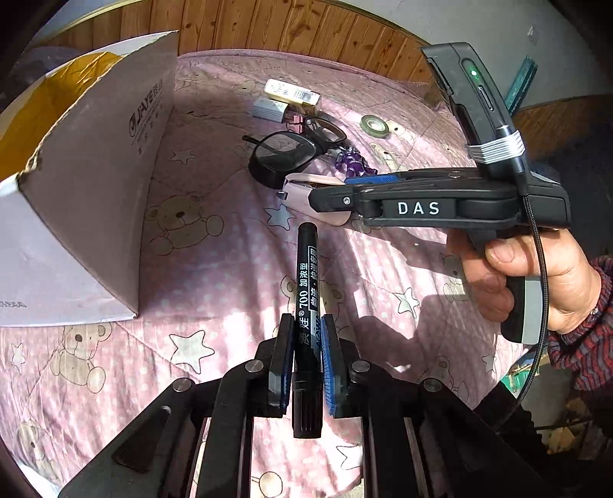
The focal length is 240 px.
please estimate depth for the surface at [242, 395]
Roughly is fine.
around 0.06 m
What distance separates the surface at [409, 123] from the camera? Roughly is fine.
around 0.42 m
So which is further, the surface at [238, 100] or the surface at [374, 199]?
the surface at [238, 100]
